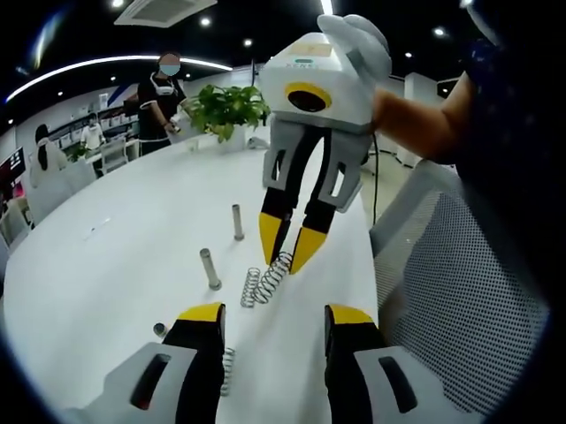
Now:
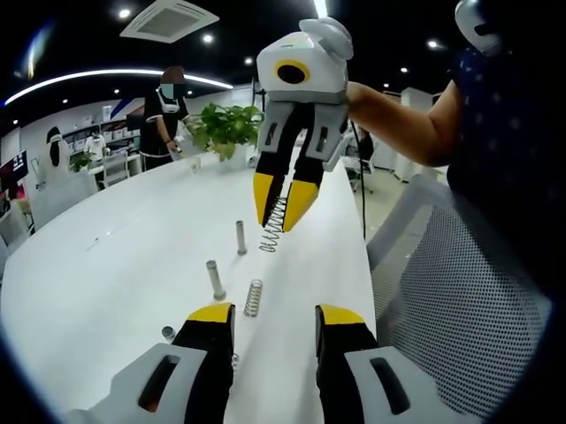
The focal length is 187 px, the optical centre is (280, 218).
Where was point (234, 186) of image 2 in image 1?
[232, 168]
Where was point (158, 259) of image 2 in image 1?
[153, 246]
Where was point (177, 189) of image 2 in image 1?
[174, 172]
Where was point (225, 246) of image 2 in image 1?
[220, 231]
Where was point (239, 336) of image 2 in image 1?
[234, 330]
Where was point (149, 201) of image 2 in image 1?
[145, 186]
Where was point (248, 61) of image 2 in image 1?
[247, 43]
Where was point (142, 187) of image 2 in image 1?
[139, 174]
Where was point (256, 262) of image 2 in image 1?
[255, 248]
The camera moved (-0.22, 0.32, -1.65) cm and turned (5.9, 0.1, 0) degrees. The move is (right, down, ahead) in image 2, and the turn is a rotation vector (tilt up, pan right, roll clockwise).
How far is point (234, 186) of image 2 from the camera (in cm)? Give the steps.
Same point in image 1: (232, 168)
Lens distortion: small
With the camera's turn undone = (232, 168) rotated by (-5.9, -0.1, 0) degrees = (233, 188)
Disparity in y = 188 - 186 = 2 px, too small to triangulate
Estimated depth ~ 62.1 cm
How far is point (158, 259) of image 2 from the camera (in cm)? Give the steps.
Same point in image 1: (153, 246)
Lens distortion: too large to triangulate
Estimated depth ~ 27.1 cm
